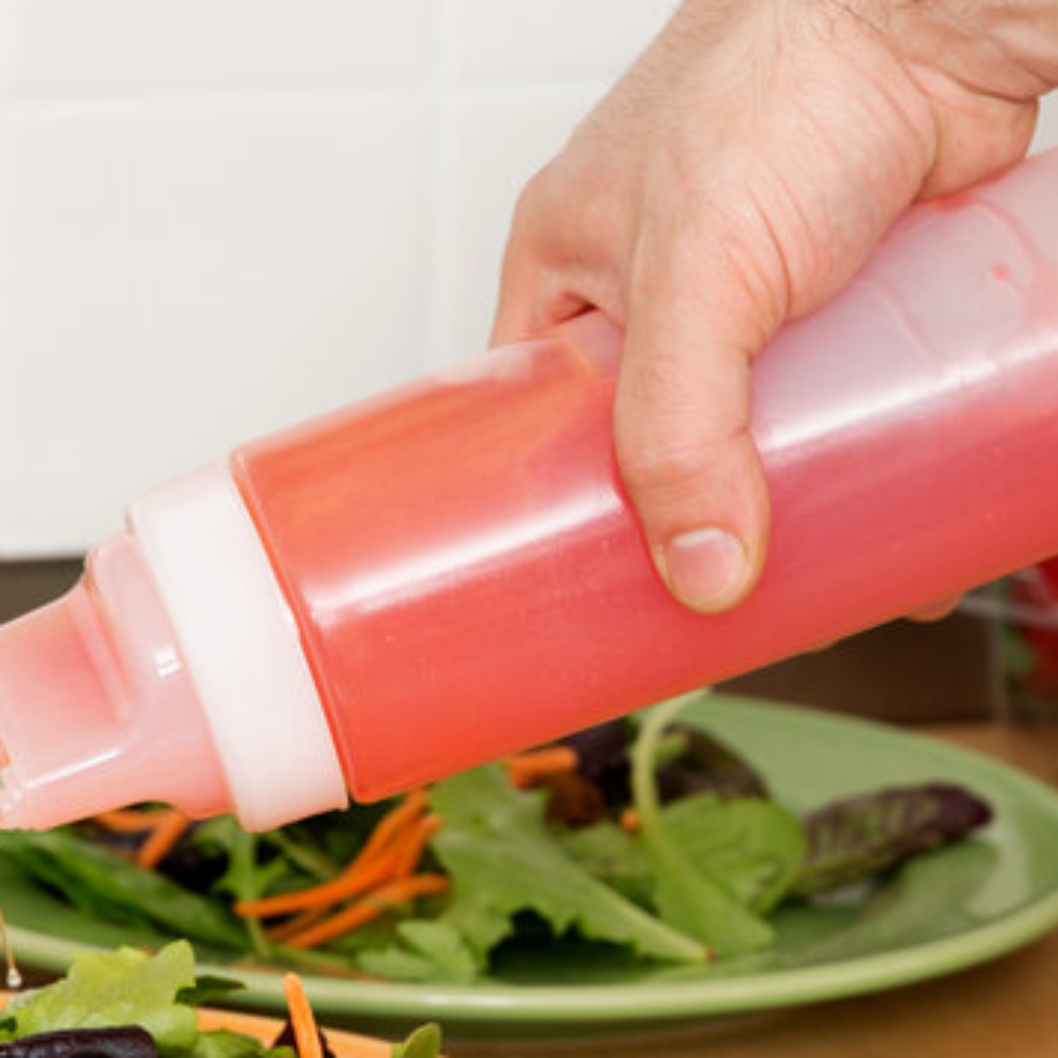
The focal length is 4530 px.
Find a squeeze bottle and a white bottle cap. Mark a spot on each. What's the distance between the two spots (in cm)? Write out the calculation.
Squeeze bottle: at (545, 557), depth ≈ 73.5 cm
White bottle cap: at (239, 649), depth ≈ 71.7 cm
Gap in the image plane ≈ 5.1 cm
Depth gap = 73.5 − 71.7 = 1.8 cm
Straight-line distance = √(gap in the image plane² + depth gap²) = √(5.1² + 1.8²) = 5.4 cm
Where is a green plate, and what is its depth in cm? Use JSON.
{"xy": [575, 973], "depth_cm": 98.1}
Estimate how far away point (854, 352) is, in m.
0.746
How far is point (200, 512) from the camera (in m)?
0.722
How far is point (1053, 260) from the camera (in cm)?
75.0
